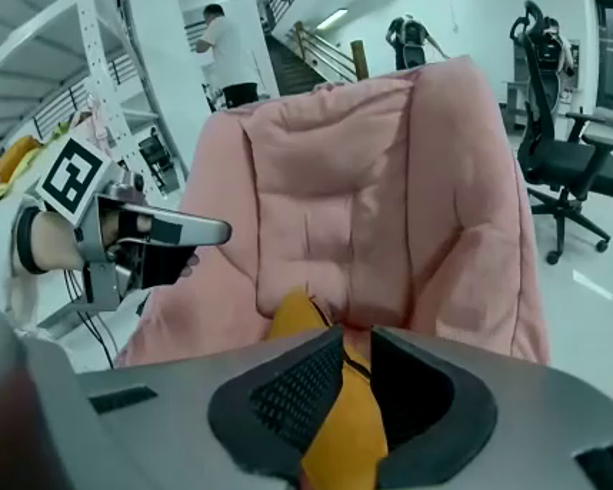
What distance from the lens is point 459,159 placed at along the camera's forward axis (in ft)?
0.731

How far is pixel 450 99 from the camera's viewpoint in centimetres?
23.1

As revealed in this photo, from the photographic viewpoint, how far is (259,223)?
516 millimetres

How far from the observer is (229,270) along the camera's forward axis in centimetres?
49.0

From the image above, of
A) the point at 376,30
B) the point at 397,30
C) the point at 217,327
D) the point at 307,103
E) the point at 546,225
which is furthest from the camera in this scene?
the point at 376,30

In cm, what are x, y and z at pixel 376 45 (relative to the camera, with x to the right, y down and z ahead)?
(112.9, -378.9, 294.4)

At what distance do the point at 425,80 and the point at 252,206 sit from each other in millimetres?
445

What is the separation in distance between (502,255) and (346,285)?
299mm

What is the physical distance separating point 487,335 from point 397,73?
46.0 cm

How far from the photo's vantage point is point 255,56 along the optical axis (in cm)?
225.5

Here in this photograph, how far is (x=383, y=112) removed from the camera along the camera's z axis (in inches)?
12.80

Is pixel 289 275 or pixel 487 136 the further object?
pixel 289 275

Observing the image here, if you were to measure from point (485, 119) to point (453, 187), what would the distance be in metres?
0.108

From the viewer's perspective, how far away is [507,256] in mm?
163

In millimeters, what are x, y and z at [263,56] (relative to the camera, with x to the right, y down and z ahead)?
(-678, -2376, 2235)

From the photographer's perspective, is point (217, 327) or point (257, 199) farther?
point (257, 199)

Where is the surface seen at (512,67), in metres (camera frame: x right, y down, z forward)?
(2.532, -2.301, 1.414)

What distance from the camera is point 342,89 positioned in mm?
353

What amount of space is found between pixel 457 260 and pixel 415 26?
11.754 ft

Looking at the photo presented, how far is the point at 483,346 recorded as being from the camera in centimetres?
16.1

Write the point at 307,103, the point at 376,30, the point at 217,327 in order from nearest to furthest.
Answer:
the point at 307,103, the point at 217,327, the point at 376,30

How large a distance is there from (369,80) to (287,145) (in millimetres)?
208

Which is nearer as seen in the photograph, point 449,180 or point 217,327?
point 449,180
